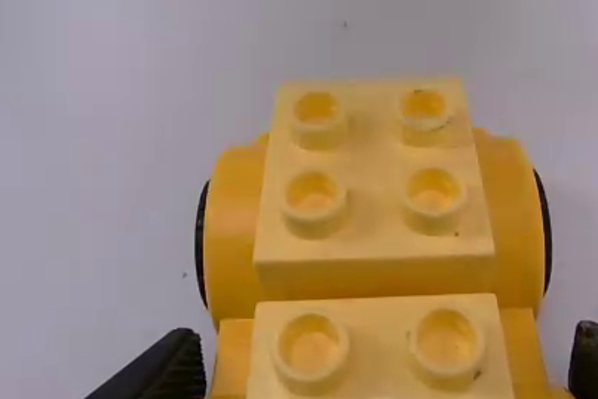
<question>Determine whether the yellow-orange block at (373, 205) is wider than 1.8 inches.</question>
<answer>No.</answer>
